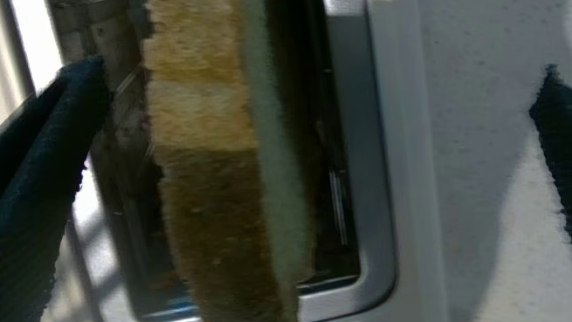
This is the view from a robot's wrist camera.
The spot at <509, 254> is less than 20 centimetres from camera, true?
No
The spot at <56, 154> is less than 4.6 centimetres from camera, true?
No
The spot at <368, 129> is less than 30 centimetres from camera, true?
Yes
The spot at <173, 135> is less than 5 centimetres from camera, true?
No
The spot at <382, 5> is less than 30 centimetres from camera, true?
Yes
